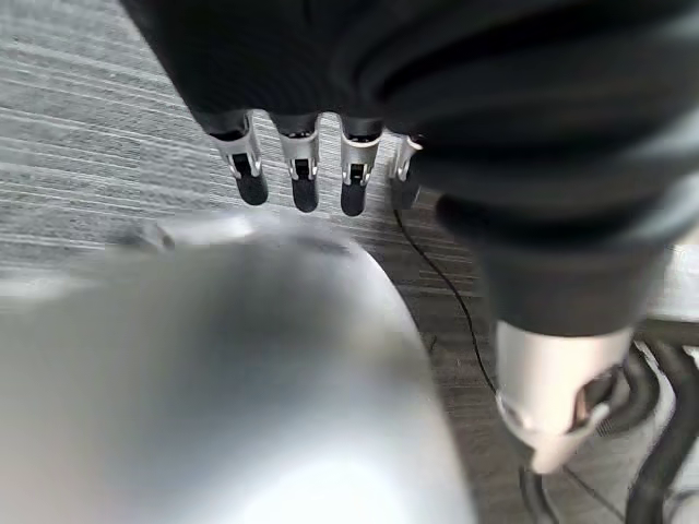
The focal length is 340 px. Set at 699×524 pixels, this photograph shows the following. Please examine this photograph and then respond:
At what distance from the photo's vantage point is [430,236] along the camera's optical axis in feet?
2.437

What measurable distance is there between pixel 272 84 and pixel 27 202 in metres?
0.617

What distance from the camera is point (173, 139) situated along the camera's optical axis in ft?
1.844

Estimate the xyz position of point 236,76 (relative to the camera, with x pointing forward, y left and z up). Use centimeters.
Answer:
(8.4, 3.0, 5.0)

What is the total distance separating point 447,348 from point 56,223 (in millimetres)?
740

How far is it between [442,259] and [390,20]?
72.4cm

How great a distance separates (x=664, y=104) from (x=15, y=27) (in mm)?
776

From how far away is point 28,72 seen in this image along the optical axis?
0.490 metres

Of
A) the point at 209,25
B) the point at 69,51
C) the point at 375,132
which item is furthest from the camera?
the point at 69,51

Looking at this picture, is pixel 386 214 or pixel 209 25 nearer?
pixel 209 25

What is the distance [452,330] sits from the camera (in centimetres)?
77.2

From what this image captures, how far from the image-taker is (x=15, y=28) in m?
0.481

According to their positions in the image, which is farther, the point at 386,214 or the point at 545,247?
the point at 386,214

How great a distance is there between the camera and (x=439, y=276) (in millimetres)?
756

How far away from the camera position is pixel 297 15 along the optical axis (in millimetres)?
62

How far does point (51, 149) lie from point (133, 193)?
0.395ft

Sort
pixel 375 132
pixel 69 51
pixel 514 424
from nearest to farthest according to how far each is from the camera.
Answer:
pixel 514 424 → pixel 375 132 → pixel 69 51

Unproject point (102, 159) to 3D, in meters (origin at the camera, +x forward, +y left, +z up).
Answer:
(0.527, 0.395, 0.186)

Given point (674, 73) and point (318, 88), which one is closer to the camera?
point (674, 73)

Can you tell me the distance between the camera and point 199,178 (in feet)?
1.893

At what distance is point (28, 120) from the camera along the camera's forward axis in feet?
1.616

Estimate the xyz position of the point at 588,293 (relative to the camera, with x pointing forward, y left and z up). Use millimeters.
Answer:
(64, -43, -2)

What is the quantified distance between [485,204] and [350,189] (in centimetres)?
14.1
